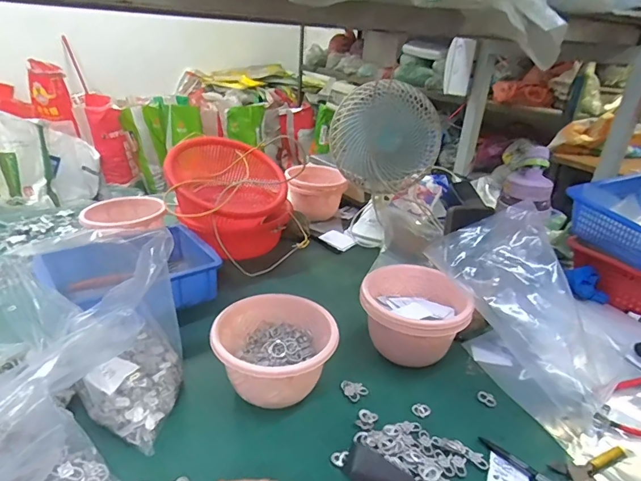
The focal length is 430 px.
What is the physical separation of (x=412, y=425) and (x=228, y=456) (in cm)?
21.3

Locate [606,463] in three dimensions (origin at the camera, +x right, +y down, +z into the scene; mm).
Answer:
(315, 246, 475)

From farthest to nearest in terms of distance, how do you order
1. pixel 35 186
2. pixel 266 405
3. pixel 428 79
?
1. pixel 428 79
2. pixel 35 186
3. pixel 266 405

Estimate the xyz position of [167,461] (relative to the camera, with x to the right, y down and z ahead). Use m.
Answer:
(-0.159, 0.228, 0.445)

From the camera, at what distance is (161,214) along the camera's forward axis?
0.79 m

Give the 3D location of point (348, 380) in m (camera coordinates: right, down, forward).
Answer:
(0.036, 0.183, 0.562)

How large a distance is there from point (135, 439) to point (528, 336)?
484mm

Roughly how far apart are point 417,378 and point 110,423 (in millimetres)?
380

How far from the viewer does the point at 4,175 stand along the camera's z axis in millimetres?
2194

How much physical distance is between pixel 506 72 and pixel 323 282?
2.09m

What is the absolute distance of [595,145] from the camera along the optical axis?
209.2cm

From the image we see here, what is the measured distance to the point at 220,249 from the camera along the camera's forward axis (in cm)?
79.8

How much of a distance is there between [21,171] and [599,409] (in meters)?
2.59

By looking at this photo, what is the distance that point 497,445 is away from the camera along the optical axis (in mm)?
490

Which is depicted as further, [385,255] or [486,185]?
[486,185]

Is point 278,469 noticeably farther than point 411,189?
No

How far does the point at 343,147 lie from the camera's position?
34.09 inches

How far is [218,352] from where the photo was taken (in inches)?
19.00

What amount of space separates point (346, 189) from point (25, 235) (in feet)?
2.28

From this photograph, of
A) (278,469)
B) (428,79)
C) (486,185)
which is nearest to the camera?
(278,469)

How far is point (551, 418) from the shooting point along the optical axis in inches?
21.39

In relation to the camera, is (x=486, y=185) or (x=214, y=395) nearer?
(x=214, y=395)

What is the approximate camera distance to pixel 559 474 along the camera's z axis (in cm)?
46.1
